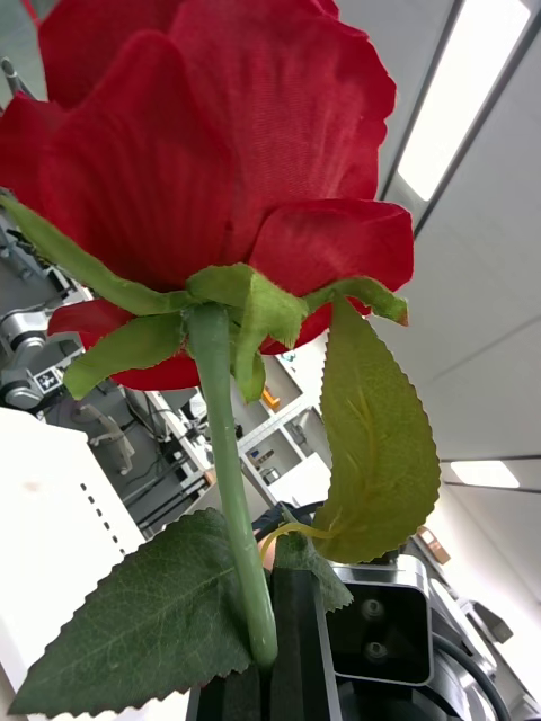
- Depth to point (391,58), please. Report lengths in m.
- approx. 2.31 meters
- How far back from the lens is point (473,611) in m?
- approx. 5.20 meters
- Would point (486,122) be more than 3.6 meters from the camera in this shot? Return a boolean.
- false
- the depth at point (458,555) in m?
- approx. 5.43 meters
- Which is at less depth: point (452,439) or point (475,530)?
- point (452,439)
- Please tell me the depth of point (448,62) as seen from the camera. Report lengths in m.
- approx. 2.00 meters
